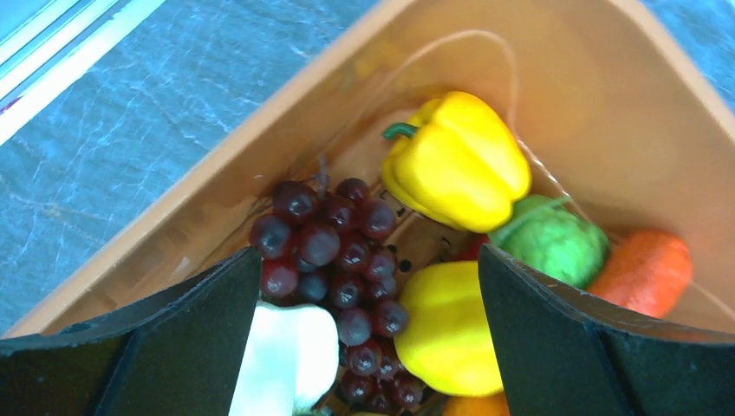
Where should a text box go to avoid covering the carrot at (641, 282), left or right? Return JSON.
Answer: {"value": "left"}
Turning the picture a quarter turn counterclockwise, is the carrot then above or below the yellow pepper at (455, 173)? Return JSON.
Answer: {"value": "above"}
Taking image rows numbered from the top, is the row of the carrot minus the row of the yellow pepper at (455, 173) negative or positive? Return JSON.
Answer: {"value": "positive"}
